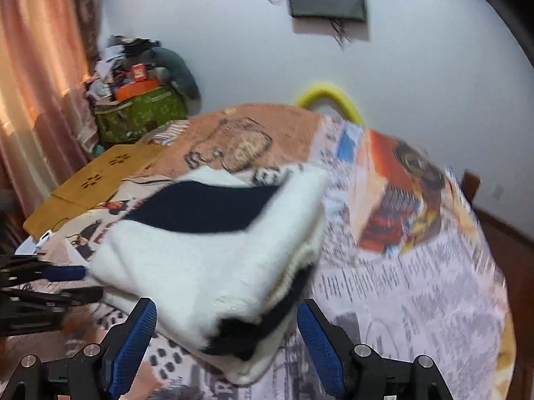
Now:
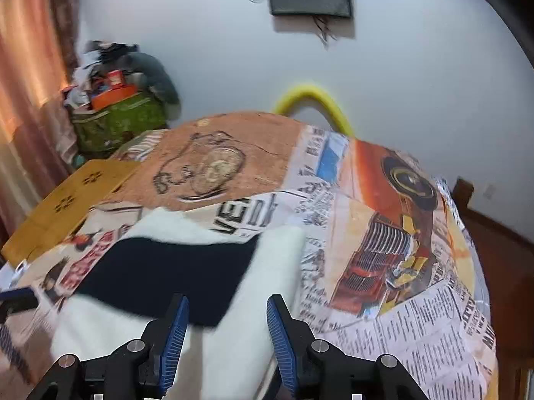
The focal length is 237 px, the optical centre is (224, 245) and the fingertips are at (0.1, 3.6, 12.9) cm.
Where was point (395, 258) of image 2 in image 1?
[409, 213]
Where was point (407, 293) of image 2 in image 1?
[422, 238]
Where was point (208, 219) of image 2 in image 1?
[244, 180]
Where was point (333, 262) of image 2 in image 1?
[357, 213]
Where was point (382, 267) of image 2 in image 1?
[399, 218]
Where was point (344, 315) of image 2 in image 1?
[370, 253]
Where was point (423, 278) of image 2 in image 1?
[434, 227]
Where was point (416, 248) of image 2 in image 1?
[427, 207]
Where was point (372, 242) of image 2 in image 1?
[388, 200]
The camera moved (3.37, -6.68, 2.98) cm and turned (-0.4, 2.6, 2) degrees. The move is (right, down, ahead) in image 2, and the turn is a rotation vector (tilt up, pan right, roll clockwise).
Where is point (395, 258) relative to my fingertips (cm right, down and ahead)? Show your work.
In image 1: (409, 213)
Lens distortion: too large to triangulate
Depth by eye ≈ 21.4 cm
Right of the camera ≈ 19.0 cm
Down from the camera ≈ 1.5 cm
Offset = (right, down, depth) − fingertips = (19.0, 1.5, 21.4) − (0.1, 3.6, 12.9) = (18.9, -2.1, 8.5) cm
Between the fingers? no
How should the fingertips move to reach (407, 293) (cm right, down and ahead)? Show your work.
In image 1: (422, 238)
Lens distortion: too large to triangulate
Depth by eye ≈ 18.7 cm
Right of the camera ≈ 18.9 cm
Down from the camera ≈ 5.0 cm
Offset = (right, down, depth) − fingertips = (18.9, 5.0, 18.7) − (0.1, 3.6, 12.9) = (18.8, 1.4, 5.8) cm
Between the fingers? no
